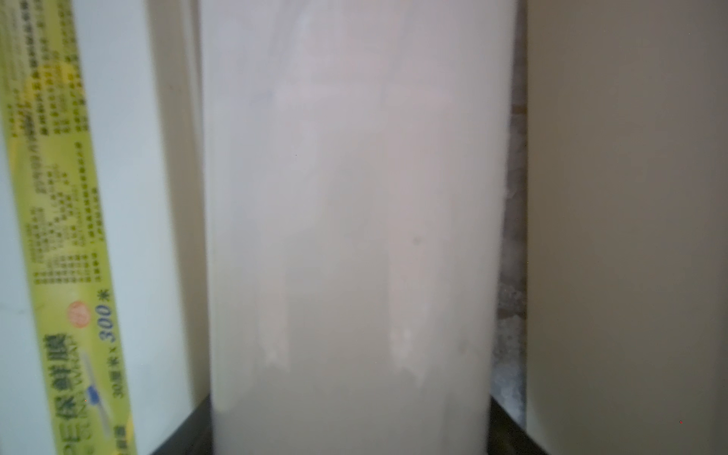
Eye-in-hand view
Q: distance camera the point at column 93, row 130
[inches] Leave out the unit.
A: 2.8
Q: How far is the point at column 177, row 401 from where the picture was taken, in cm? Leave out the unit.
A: 7.6
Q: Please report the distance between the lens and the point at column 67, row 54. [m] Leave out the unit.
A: 0.070
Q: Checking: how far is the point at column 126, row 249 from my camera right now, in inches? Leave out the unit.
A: 2.9
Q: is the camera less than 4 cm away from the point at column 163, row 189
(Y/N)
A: N.
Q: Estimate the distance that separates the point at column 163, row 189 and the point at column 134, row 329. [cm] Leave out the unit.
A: 4.0
